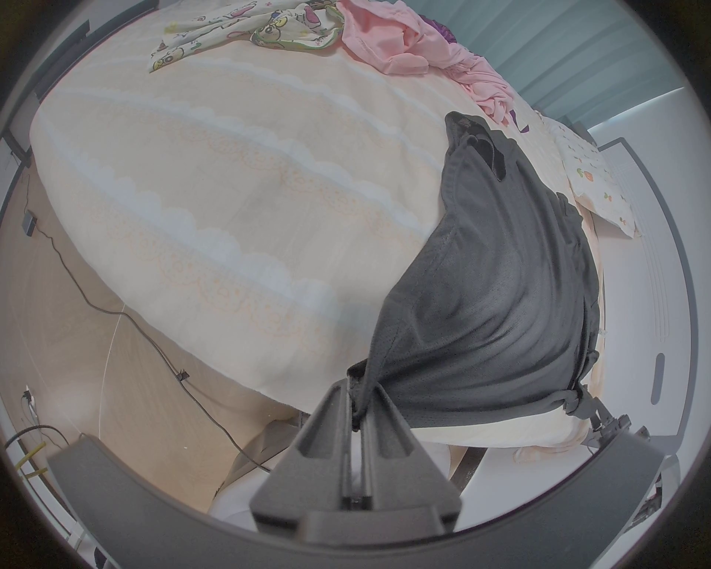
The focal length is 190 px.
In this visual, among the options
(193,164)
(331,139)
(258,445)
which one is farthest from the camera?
(258,445)

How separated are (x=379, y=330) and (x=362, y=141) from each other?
0.448 feet

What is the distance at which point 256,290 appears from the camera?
0.092 m

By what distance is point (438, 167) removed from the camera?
0.149 m

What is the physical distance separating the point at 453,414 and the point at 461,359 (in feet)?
0.165

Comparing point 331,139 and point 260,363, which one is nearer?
point 260,363

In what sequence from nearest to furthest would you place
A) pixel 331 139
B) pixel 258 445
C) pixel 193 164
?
pixel 193 164 < pixel 331 139 < pixel 258 445

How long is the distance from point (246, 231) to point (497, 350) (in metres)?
0.205

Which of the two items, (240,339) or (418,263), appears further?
(418,263)

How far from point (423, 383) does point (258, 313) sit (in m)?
0.111

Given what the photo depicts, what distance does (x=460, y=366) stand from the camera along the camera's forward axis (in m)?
0.125

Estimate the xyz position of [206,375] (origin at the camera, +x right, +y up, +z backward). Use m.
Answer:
(-0.373, -0.228, -0.379)

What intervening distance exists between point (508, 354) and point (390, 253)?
0.152 metres

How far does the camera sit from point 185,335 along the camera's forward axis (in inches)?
3.40

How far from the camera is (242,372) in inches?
3.70

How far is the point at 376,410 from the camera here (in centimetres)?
6.7

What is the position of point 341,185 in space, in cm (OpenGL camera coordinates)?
(-0.8, 6.3, -11.5)

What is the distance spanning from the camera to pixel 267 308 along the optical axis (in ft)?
0.306

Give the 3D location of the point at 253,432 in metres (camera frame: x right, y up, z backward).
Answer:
(-0.265, -0.388, -0.390)

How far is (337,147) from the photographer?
118 mm

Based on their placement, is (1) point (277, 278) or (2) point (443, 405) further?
(2) point (443, 405)

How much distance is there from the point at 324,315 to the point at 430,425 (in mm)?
113

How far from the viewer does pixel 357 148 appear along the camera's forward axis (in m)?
0.123
